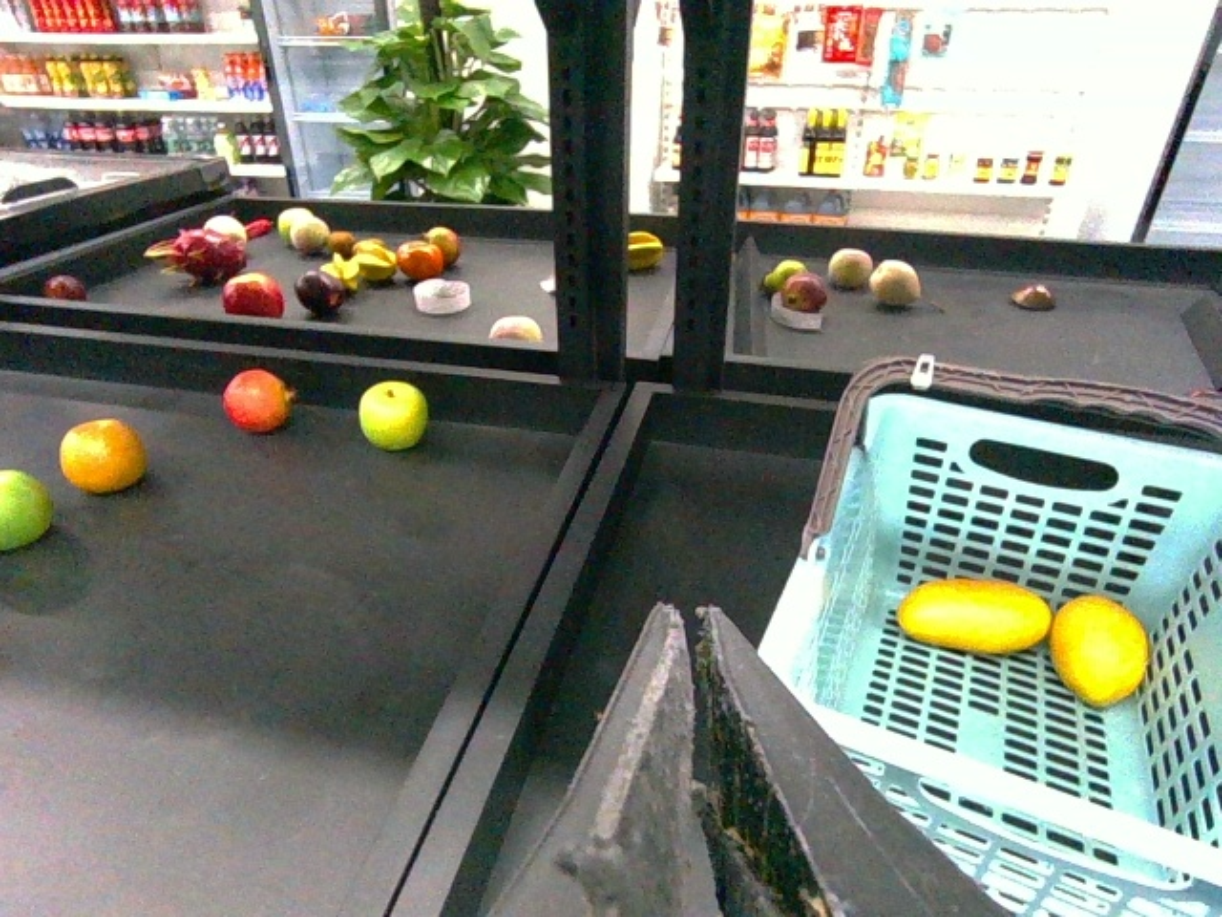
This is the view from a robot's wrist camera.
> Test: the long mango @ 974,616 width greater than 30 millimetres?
Yes
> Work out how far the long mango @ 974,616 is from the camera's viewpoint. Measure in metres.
About 0.618 metres.
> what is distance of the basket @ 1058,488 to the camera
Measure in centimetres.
60.9 centimetres or so.
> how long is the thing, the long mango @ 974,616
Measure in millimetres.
Around 118 millimetres long.
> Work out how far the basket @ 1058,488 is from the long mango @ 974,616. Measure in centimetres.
Estimated: 12.3 centimetres.
